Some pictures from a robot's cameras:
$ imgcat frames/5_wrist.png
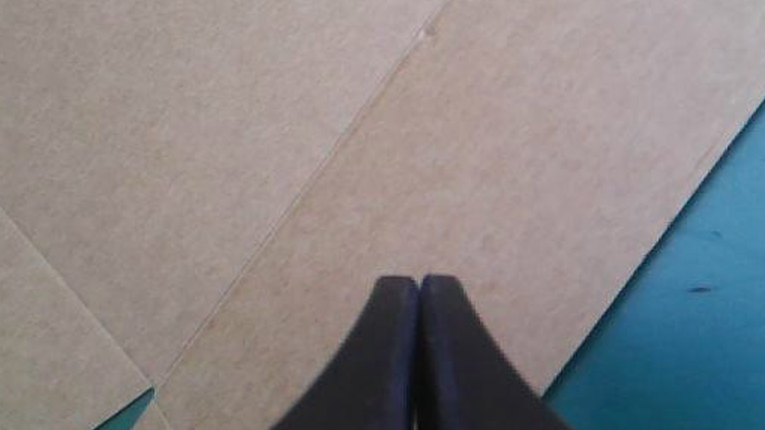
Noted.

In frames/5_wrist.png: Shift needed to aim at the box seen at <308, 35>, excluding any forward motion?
left: 38 mm, up: 14 mm

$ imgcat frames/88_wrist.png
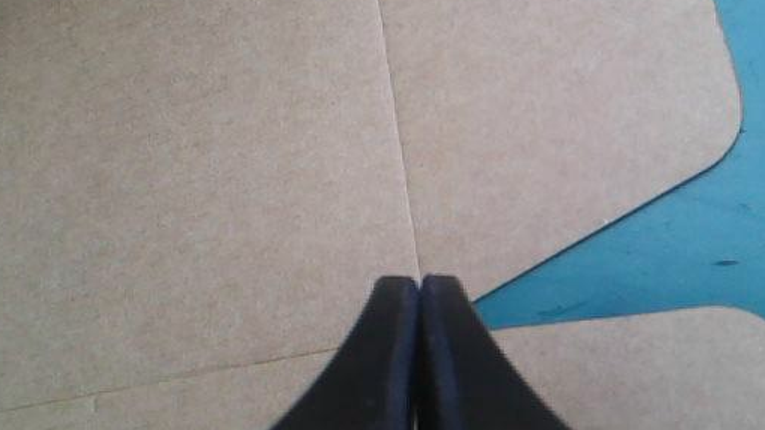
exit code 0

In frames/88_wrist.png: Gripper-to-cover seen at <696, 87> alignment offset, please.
right: 76 mm, up: 14 mm

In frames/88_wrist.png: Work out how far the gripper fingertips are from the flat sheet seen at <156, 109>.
184 mm

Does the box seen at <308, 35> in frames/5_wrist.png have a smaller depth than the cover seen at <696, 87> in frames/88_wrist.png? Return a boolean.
false

